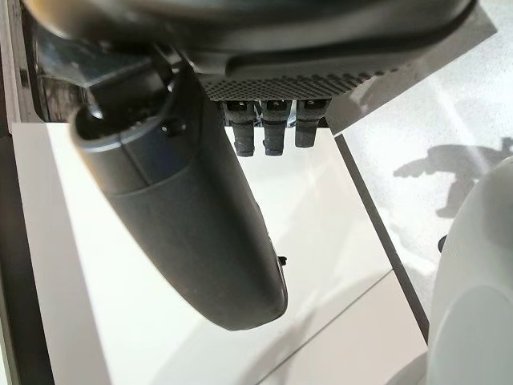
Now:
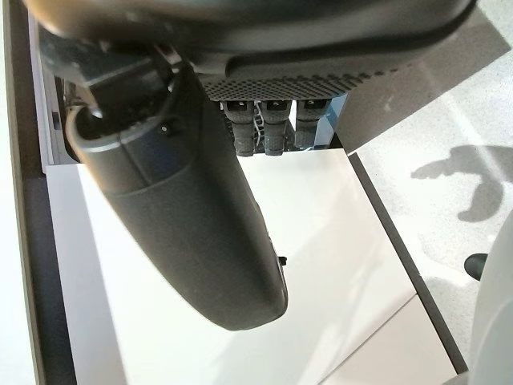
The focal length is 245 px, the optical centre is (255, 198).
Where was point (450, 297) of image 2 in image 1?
[423, 275]
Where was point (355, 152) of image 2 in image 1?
[341, 134]
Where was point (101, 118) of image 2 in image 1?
on the gripper
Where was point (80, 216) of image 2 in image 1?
[50, 179]
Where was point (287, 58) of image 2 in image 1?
on the gripper
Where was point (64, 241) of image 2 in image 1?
[32, 203]
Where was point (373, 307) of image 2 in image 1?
[350, 282]
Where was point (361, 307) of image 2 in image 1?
[340, 282]
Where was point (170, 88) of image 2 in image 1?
on the gripper
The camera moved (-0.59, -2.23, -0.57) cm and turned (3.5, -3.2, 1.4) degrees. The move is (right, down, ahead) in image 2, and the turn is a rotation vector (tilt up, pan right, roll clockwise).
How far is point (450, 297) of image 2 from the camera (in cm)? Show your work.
Same point in image 1: (423, 275)
Lens distortion: small
With the camera's turn undone = (423, 275) rotated by (-3.5, 3.2, -1.4) degrees = (450, 291)
Disparity in y = 291 − 297 = -6 px, too small to triangulate
Estimated depth ≈ 73.0 cm
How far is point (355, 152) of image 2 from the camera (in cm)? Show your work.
Same point in image 1: (341, 134)
Lens distortion: small
With the camera's turn undone = (341, 134) rotated by (-3.5, 3.2, -1.4) degrees = (354, 146)
Disparity in y = 146 − 152 = -6 px, too small to triangulate
Estimated depth ≈ 94.6 cm
